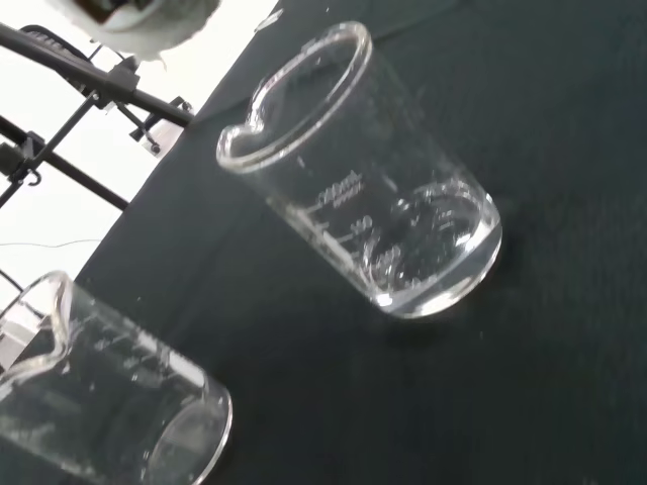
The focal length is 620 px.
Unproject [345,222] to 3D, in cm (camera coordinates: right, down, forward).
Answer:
(0.7, -0.7, 21.4)

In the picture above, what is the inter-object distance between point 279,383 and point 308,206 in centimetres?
10.3

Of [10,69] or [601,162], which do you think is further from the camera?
[10,69]

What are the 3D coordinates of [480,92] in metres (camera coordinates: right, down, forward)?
(0.081, -0.080, 0.326)

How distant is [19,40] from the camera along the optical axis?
2.140 feet

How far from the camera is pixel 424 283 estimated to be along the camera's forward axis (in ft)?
0.759

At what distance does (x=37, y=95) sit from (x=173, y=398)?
259.1 cm

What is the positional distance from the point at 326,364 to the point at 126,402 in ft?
0.271

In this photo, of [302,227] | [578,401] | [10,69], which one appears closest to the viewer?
[578,401]

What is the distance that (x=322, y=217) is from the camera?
0.700 ft

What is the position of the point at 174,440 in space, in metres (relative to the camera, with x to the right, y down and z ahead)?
(-0.064, 0.083, 0.262)

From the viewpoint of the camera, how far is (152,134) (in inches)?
139.74

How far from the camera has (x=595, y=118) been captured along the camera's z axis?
25.6 cm

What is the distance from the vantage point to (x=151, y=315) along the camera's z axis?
0.417 m

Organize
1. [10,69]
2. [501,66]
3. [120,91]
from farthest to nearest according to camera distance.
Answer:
1. [10,69]
2. [120,91]
3. [501,66]

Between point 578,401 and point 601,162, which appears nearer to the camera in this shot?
point 578,401

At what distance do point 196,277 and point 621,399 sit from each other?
290 mm

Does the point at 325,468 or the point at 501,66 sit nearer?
the point at 325,468

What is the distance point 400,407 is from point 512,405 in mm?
43

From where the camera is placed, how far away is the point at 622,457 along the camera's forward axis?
0.540ft

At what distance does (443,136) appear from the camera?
1.058 feet

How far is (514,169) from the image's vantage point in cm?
26.9

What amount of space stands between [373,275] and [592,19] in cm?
18.0
